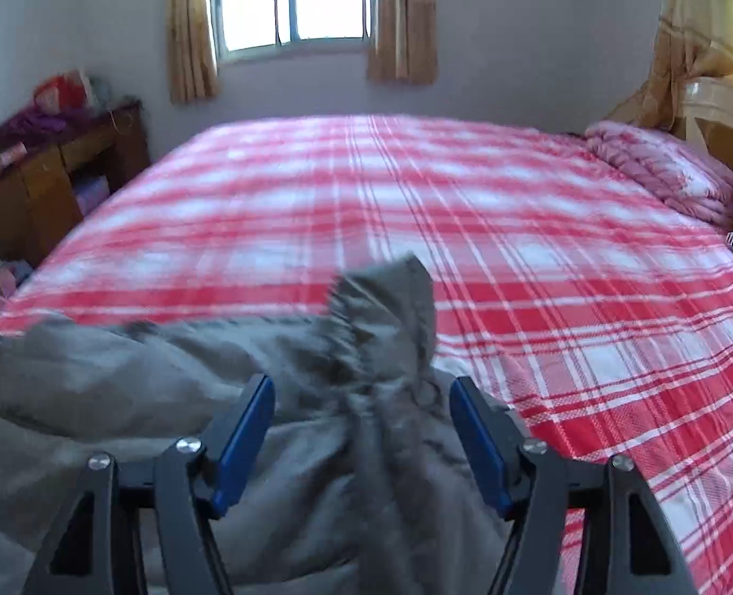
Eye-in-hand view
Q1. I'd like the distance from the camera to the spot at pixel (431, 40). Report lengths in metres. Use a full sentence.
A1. The spot at pixel (431, 40) lies at roughly 1.382 metres from the camera.

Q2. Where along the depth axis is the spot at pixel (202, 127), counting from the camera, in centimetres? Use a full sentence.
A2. The depth of the spot at pixel (202, 127) is 169.3 centimetres.

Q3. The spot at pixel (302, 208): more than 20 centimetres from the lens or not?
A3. yes

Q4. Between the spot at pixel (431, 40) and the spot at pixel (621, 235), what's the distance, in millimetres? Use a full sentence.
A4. A string stretched from the spot at pixel (431, 40) to the spot at pixel (621, 235) would measure 1652 millimetres.

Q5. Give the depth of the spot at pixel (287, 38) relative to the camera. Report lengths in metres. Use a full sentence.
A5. The z-distance from the camera to the spot at pixel (287, 38) is 1.462 metres.

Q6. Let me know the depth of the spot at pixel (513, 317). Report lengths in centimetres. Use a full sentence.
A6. In this image, the depth of the spot at pixel (513, 317) is roughly 26.7 centimetres.

